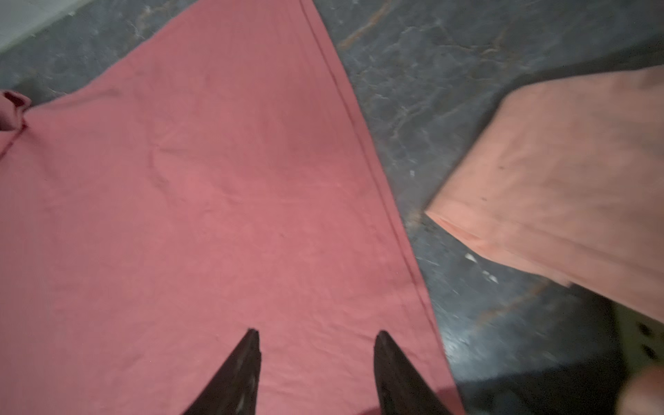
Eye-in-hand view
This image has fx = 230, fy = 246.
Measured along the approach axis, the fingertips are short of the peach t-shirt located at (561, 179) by 8.6 cm.
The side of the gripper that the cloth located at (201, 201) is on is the left.
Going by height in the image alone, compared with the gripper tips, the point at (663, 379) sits lower.
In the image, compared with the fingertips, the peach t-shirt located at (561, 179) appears higher.
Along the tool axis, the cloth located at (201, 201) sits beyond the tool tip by 16.6 cm.
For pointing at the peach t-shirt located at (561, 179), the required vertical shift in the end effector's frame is up.
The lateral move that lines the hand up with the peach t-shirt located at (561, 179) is 16.9 cm right.
